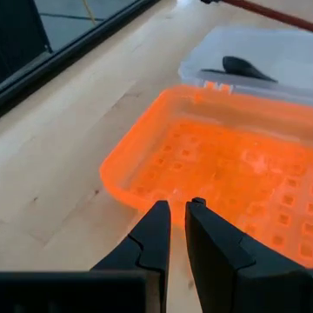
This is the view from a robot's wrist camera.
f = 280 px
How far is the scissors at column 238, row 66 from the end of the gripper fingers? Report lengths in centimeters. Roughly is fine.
It's 25 centimeters.
